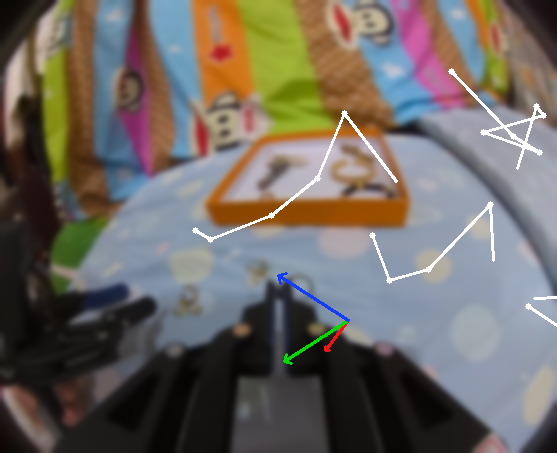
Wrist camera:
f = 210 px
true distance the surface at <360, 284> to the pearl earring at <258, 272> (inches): 3.4
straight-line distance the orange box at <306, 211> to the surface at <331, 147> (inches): 7.7
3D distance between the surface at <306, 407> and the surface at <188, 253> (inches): 7.1
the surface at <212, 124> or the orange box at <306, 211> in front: orange box at <306, 211>
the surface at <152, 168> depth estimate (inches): 21.3
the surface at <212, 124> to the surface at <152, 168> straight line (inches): 9.8
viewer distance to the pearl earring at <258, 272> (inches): 7.2
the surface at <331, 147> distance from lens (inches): 13.2
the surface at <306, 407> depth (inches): 3.9
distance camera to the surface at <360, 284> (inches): 6.0
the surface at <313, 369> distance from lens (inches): 2.5
